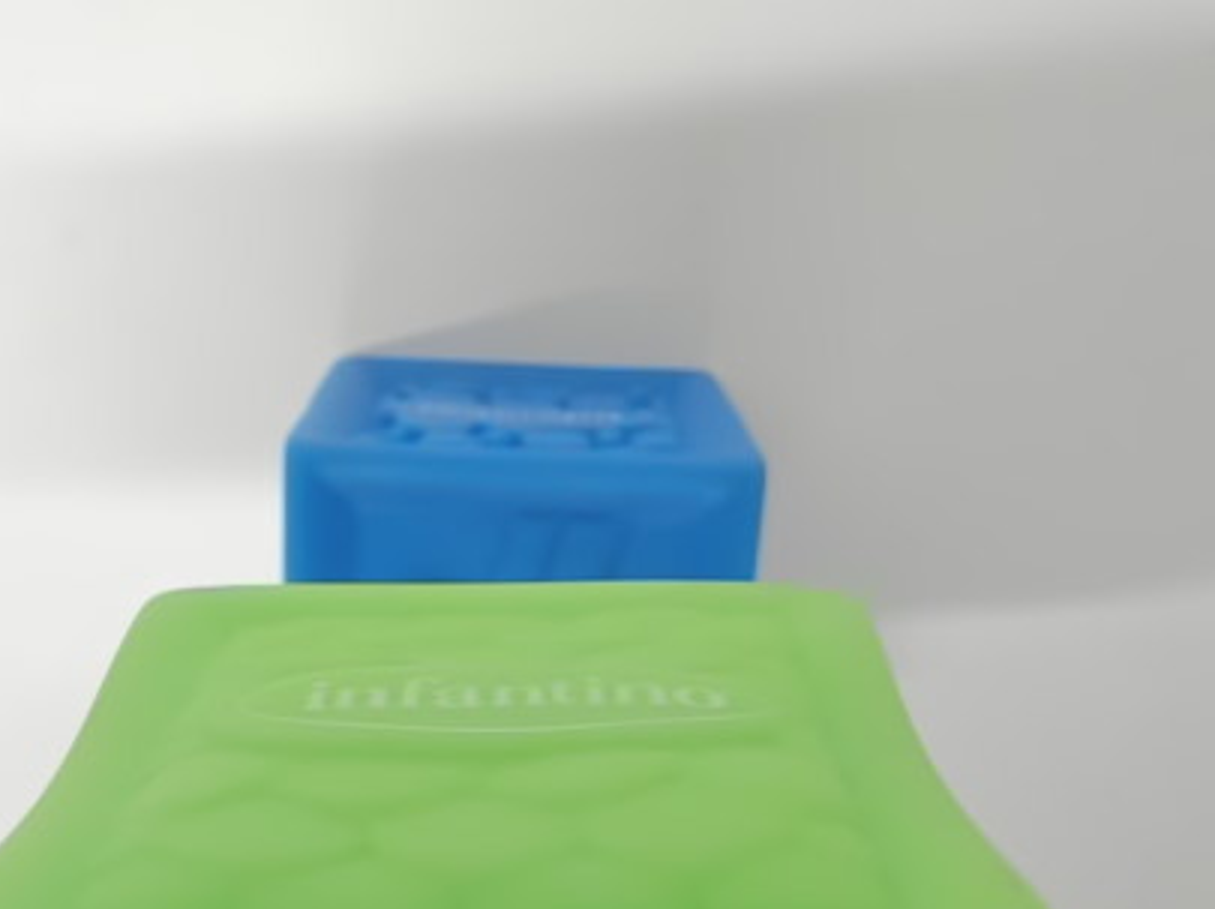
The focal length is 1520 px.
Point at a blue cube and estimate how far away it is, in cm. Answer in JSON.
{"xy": [427, 466], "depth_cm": 16.8}
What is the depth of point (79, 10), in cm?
20.2
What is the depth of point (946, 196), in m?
0.21
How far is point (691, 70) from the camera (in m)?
0.20
